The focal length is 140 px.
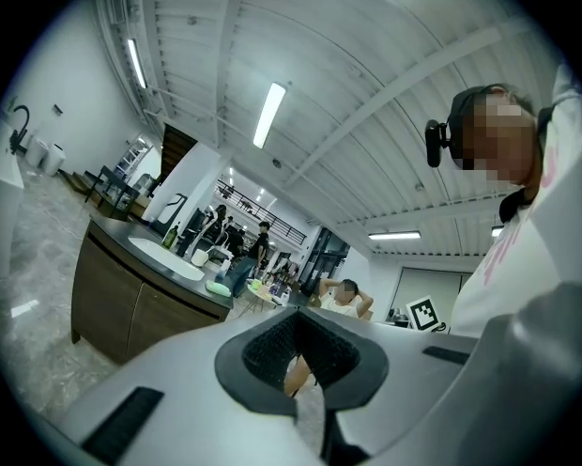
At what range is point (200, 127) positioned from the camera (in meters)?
2.612

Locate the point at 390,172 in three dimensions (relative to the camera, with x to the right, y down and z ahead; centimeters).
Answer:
(143.9, -89.8, 173.1)

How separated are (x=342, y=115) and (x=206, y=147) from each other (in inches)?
127.03

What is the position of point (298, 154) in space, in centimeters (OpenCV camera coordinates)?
(13.8, -141.9, 237.6)

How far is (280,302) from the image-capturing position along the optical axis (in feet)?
4.559

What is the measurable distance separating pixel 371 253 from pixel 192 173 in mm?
5782

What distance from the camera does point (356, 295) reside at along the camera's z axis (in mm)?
1325

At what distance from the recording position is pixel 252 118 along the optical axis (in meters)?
2.028

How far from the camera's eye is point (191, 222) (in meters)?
3.059

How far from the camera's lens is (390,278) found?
3574mm

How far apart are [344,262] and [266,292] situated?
179.44 inches

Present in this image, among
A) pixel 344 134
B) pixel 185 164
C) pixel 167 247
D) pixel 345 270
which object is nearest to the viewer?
pixel 167 247

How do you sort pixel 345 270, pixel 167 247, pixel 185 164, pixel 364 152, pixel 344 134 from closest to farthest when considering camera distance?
1. pixel 167 247
2. pixel 344 134
3. pixel 364 152
4. pixel 185 164
5. pixel 345 270

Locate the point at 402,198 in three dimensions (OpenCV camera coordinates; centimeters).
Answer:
(187.3, -59.3, 199.4)

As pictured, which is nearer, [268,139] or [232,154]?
[268,139]

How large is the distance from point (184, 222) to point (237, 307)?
1972mm

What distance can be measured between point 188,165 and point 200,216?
4.180ft

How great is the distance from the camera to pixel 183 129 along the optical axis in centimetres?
257.6

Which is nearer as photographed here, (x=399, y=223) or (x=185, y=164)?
(x=399, y=223)

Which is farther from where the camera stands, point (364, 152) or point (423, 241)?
point (423, 241)

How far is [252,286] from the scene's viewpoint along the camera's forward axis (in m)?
1.479

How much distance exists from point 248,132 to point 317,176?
1613 mm

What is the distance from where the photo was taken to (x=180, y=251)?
0.782 m
